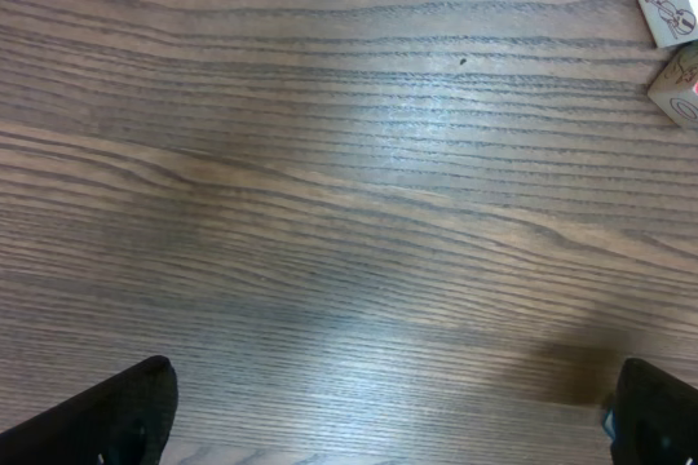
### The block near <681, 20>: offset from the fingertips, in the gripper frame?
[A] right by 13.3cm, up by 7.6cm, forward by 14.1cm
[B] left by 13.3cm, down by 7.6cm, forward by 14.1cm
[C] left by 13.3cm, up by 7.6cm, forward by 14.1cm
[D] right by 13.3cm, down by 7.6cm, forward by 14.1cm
A

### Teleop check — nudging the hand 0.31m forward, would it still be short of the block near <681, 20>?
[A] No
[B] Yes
A

